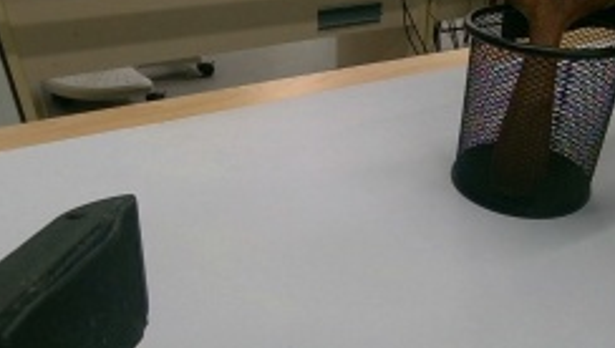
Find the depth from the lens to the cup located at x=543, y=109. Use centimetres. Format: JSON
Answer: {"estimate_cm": 27.2}
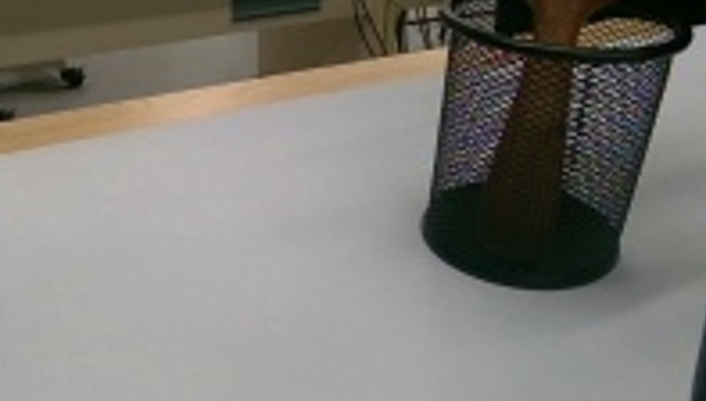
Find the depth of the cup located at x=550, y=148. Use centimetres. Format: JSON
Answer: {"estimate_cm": 29.3}
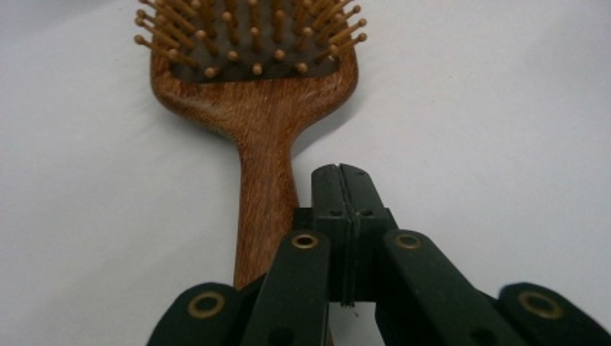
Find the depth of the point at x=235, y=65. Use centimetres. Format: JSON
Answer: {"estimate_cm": 10.5}
